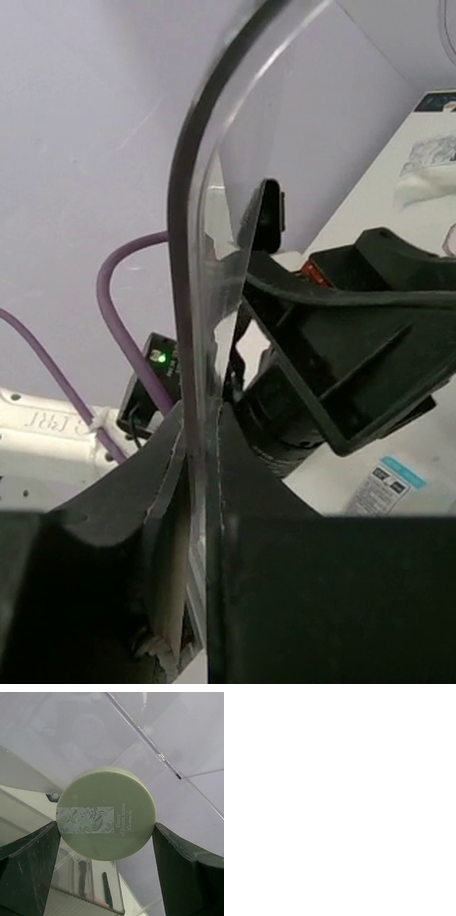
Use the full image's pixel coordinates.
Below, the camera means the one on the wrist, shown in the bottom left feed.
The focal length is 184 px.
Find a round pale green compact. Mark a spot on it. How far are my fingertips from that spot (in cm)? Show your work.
Where the fingertips would meet: at (106, 826), depth ~ 14.9 cm
Round pale green compact: at (107, 815), depth ~ 13.4 cm
Forward = object depth - fingertip depth = 13.4 - 14.9 = -1.5 cm
Right of the fingertips ~ 0.2 cm
Down from the fingertips ~ -1.0 cm
Total distance = sqrt(forward**2 + right**2 + down**2) = sqrt((-1.5)**2 + 0.2**2 + (-1.0)**2) = 1.8 cm
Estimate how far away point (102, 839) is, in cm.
14.0
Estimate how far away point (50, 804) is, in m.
0.575
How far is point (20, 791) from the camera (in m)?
0.509
